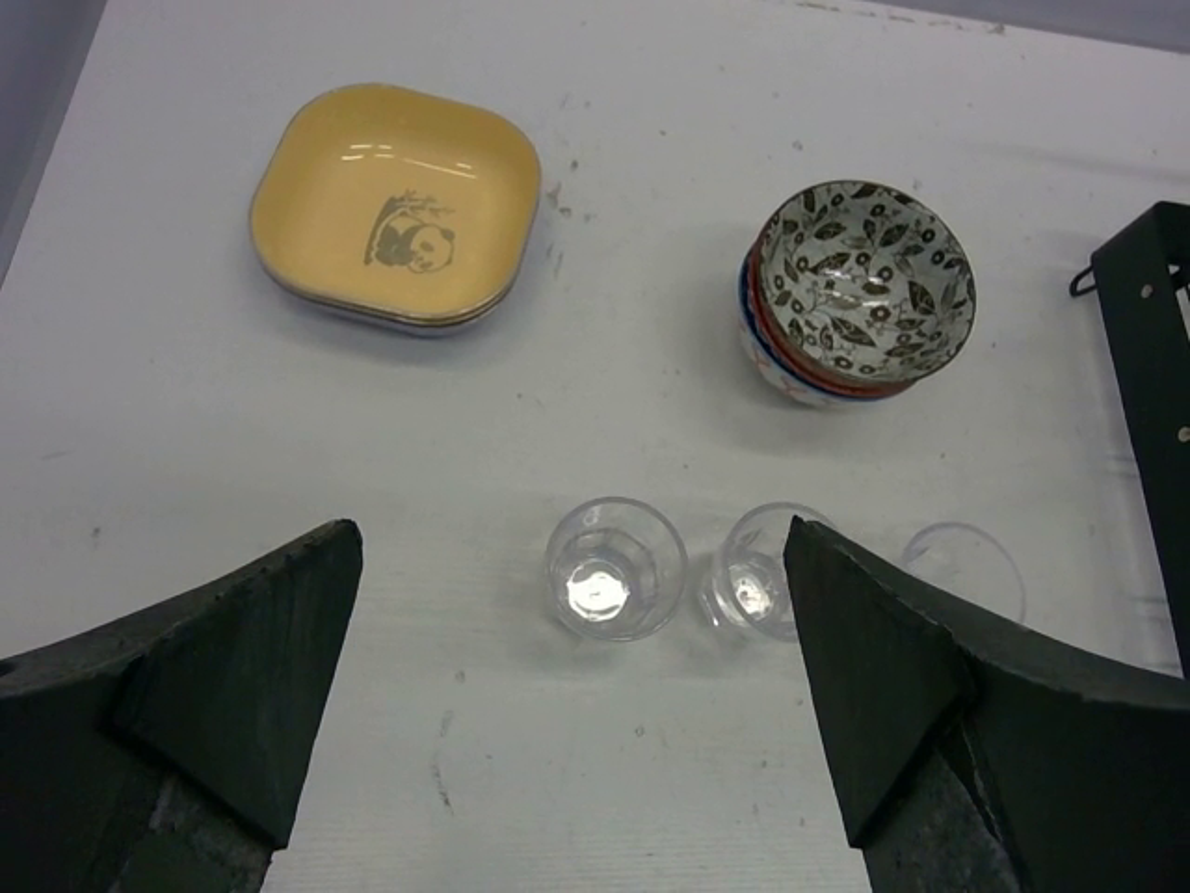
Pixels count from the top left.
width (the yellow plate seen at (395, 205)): 5.7 inches
